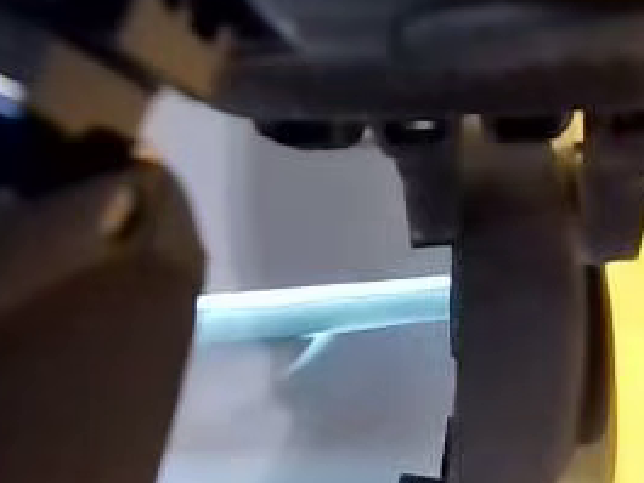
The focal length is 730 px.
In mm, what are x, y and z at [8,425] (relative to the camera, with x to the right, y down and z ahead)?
(-24, 14, 58)

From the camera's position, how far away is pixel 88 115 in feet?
0.214

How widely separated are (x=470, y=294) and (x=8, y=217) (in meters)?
0.105

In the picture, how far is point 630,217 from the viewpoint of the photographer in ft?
0.398

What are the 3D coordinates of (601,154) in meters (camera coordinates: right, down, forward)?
(0.041, -0.013, 0.104)

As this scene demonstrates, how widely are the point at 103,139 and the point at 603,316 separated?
134mm

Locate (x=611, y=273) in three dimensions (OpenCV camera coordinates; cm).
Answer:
(7.8, 0.9, 19.1)

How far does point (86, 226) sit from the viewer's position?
6.3 centimetres

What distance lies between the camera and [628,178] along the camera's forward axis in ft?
0.356

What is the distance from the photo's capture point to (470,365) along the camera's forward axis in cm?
14.8

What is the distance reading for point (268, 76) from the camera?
0.071 metres

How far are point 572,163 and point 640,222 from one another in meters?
0.018

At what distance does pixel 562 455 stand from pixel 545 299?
0.116ft

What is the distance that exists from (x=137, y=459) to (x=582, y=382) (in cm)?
10.2

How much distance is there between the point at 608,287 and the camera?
174 millimetres

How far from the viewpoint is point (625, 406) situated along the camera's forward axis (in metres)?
0.189

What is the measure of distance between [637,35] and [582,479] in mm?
161

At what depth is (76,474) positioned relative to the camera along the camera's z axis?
0.067 meters
